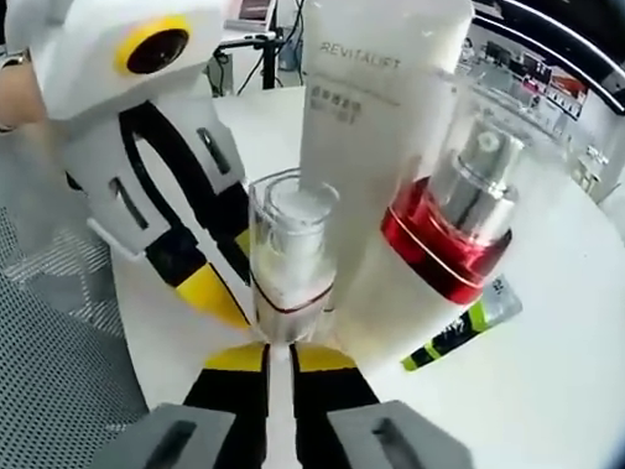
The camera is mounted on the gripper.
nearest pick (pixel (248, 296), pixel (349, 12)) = Pixel (349, 12).
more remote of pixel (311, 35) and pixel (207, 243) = Pixel (207, 243).
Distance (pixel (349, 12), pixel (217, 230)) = 4.5 in.
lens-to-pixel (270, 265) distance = 3.3 in.
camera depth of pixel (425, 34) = 1.9 in.
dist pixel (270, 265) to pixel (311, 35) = 3.3 in.
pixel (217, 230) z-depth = 5.0 in.
